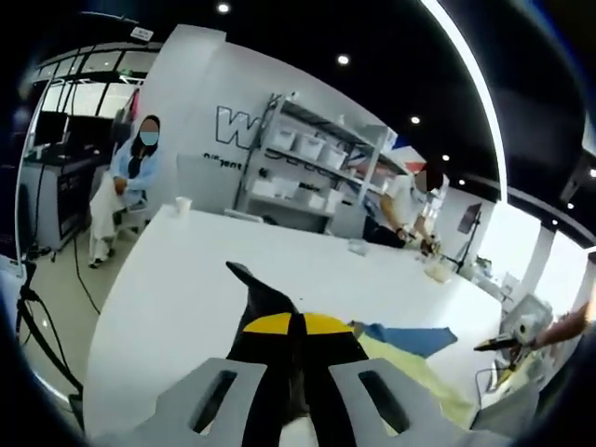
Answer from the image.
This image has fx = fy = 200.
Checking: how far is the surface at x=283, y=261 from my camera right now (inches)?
27.6

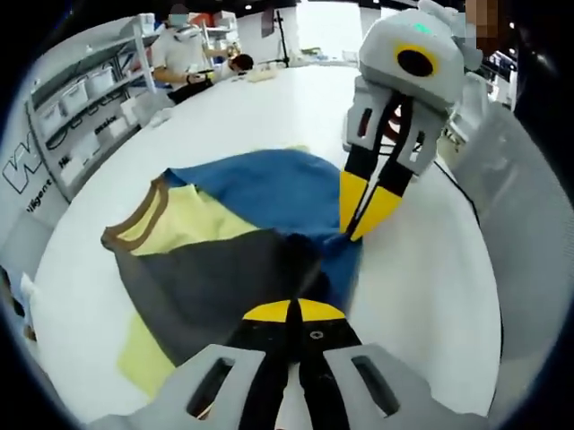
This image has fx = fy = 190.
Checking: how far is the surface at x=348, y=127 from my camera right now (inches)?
5.2

